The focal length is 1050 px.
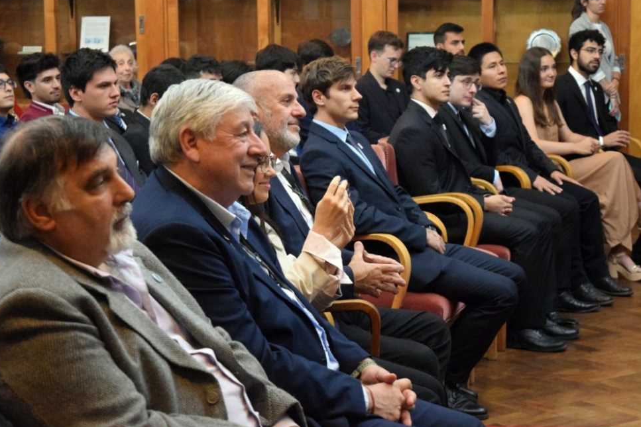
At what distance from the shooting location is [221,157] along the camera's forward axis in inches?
100

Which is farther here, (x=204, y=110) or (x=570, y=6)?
(x=570, y=6)

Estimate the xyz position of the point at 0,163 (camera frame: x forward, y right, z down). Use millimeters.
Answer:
(1802, -547, -85)

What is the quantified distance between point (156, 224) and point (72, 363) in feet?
2.56

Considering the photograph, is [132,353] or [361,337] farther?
[361,337]

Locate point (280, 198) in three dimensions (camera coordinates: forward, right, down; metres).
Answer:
(3.53, -0.13, -0.05)

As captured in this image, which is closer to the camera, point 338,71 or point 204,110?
point 204,110

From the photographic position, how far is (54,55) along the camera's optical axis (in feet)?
20.3

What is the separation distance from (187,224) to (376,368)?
710 mm

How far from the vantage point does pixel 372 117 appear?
6.95m

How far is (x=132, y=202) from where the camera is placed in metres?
2.71

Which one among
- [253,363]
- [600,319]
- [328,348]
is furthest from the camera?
[600,319]

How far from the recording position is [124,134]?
538 cm

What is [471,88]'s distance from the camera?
5.86 metres

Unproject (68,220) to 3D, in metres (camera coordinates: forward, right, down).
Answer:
(1.83, -0.44, 0.01)

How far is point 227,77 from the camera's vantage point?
20.7 ft

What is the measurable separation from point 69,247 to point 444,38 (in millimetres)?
6040

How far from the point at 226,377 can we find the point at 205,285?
341 mm

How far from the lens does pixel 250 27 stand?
826cm

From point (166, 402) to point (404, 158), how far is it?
3342 millimetres

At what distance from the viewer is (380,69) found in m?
7.20

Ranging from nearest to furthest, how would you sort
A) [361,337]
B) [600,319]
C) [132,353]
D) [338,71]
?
[132,353] < [361,337] < [338,71] < [600,319]

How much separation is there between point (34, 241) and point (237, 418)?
56 cm
